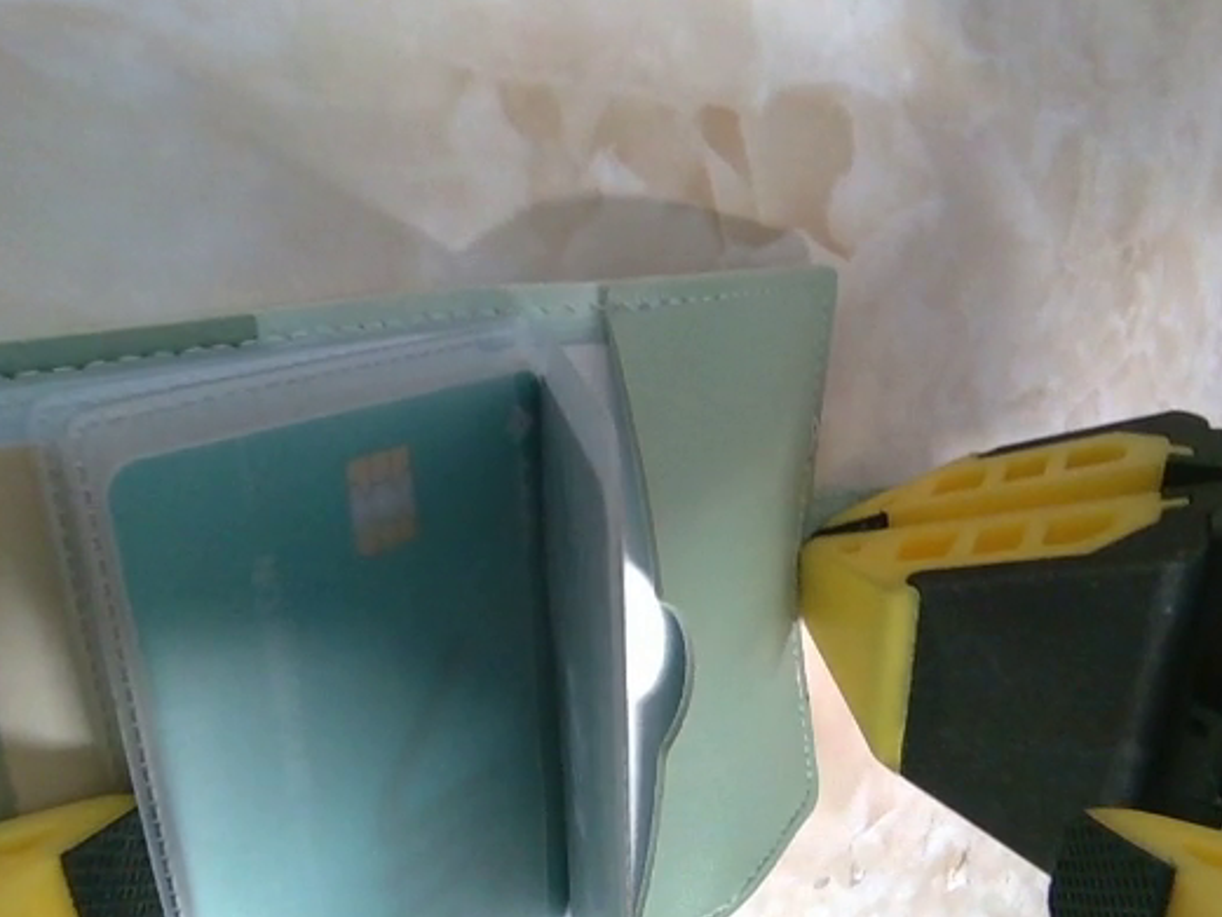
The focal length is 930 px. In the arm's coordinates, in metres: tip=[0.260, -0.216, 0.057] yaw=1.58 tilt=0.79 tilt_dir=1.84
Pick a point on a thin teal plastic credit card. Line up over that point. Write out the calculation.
Thin teal plastic credit card: at (334, 718)
Going straight down, the gripper lands at: (440, 735)
Offset right in the image ≈ -0.014 m
Offset up in the image ≈ 0.008 m
Image right, in the arm's axes = (cos(yaw), sin(yaw)) = (cos(1.58), sin(1.58)) = (-0.009, 1.000)
Image up, in the arm's axes = (-sin(yaw), cos(yaw)) = (-1.000, -0.009)
Move = offset right · image right + offset up · image up = -0.014 · (-0.009, 1.000) + 0.008 · (-1.000, -0.009) = (-0.008, -0.014) m
Goal = tip + move = (0.260, -0.216) + (-0.008, -0.014) = (0.252, -0.230) m
Distance to move = √((-0.008)² + (-0.014)²) = 0.016 m
Lined up already (within 0.02 m)? 0.016 < 0.02, so yes
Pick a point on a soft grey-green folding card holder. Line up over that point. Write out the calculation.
Soft grey-green folding card holder: at (732, 531)
Going straight down, the gripper lands at: (440, 735)
Offset right in the image ≈ 0.058 m
Offset up in the image ≈ 0.015 m
Image right, in the arm's axes = (cos(yaw), sin(yaw)) = (cos(1.58), sin(1.58)) = (-0.009, 1.000)
Image up, in the arm's axes = (-sin(yaw), cos(yaw)) = (-1.000, -0.009)
Move = offset right · image right + offset up · image up = 0.058 · (-0.009, 1.000) + 0.015 · (-1.000, -0.009) = (-0.016, 0.058) m
Goal = tip + move = (0.260, -0.216) + (-0.016, 0.058) = (0.244, -0.158) m
Distance to move = √((-0.016)² + 0.058²) = 0.060 m
Lined up already (within 0.02 m)? 0.060 ≥ 0.02, so no
